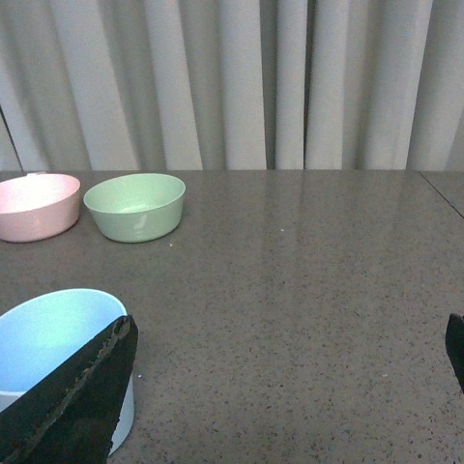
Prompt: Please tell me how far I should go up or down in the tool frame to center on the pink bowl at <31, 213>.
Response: Move the gripper 119 millimeters down.

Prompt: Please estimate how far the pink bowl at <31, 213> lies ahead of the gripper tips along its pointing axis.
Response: Around 301 millimeters to go.

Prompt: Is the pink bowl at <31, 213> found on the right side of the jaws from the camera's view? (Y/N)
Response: N

